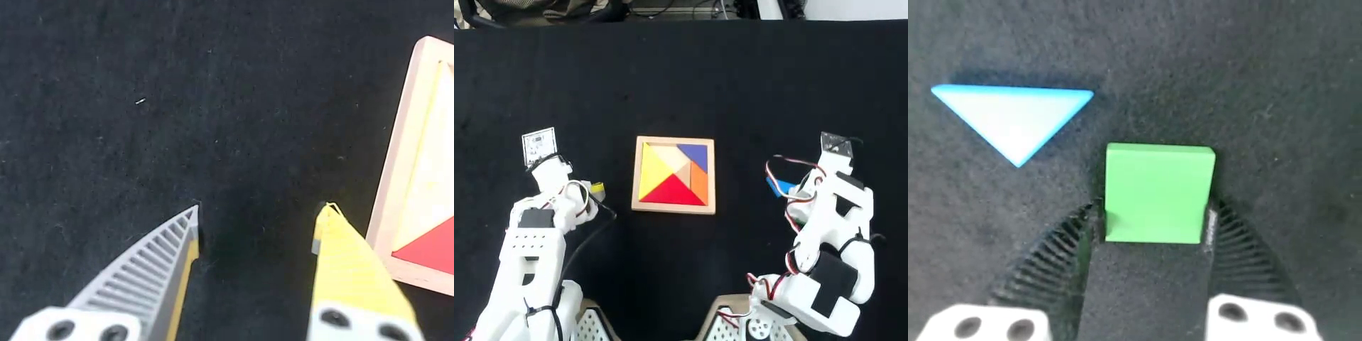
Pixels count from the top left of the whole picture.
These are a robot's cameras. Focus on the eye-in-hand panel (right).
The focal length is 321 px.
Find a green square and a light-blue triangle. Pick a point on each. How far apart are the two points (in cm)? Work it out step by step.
Green square: pixel (1158, 193), depth ≈ 10.6 cm
Light-blue triangle: pixel (1014, 116), depth ≈ 9.8 cm
Difference in the image plane ≈ 5.0 cm
Depth difference = 10.6 - 9.8 = 0.8 cm
Straight-line distance = √(difference in the image plane² + depth difference²) = √(5.0² + 0.8²) = 5.1 cm
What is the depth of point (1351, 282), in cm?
13.2
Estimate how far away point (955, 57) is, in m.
0.10
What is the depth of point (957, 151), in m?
0.11
